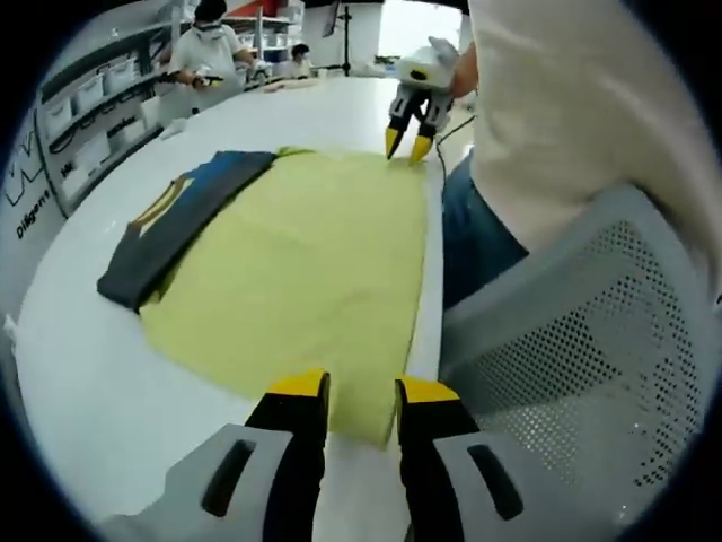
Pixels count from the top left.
Q1. does the surface at 363,443 sit closer to the lens than the surface at 368,367 does
A1. yes

Q2. In this photo, does the pale yellow cloth template at 305,277 lie less than 10 centimetres from the point the shot was taken from?
A2. no

Q3. Judge whether the surface at 405,107 lies more than 55 centimetres away from the camera.
A3. no

